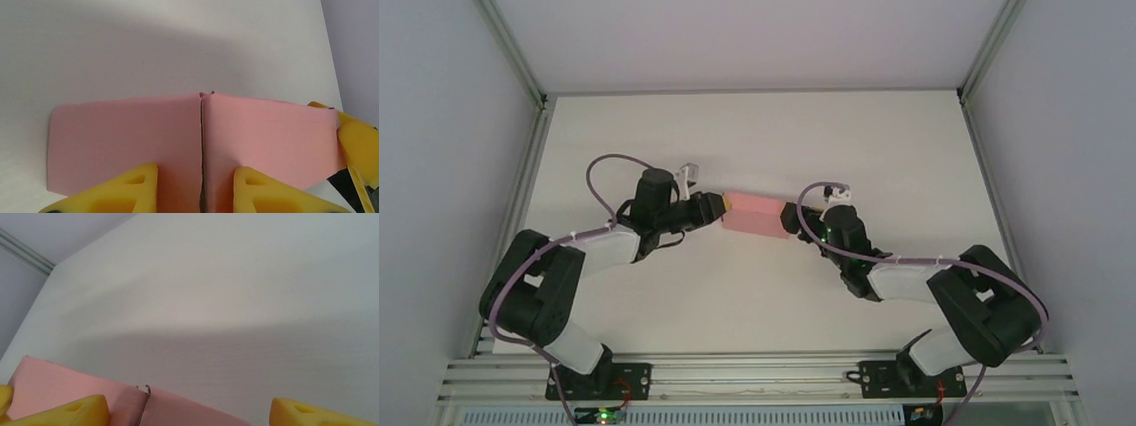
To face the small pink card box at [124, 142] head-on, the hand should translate 2.8 cm left and 0.5 cm up.
